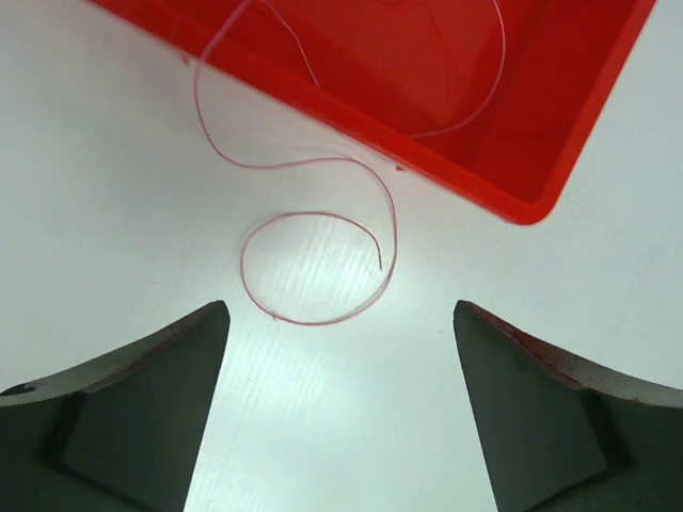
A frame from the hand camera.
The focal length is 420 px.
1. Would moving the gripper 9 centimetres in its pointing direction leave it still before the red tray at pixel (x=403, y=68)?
Yep.
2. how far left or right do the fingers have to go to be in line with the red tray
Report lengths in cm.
4.1 right
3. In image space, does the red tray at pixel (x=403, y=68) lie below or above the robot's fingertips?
Above.
